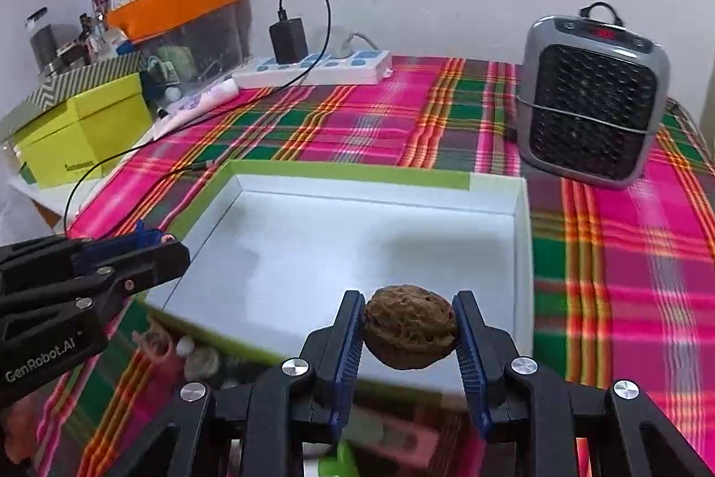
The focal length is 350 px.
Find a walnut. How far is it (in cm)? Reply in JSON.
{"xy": [410, 325], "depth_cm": 10.0}
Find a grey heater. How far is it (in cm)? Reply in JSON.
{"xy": [592, 101], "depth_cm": 21.5}
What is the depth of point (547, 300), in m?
0.194
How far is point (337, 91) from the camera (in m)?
0.424
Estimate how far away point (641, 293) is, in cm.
18.8
